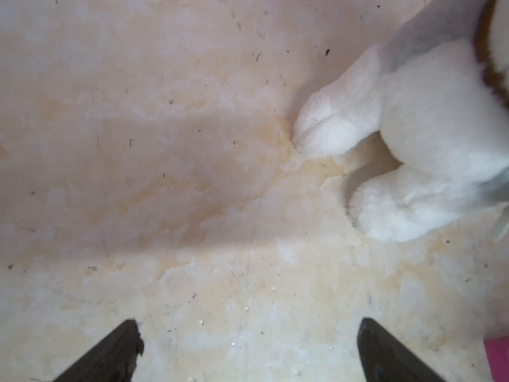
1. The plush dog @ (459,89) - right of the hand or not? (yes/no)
yes
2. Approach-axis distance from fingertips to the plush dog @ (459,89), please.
Looks like 5 cm.
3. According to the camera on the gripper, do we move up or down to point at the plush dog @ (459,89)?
Move the hand up.
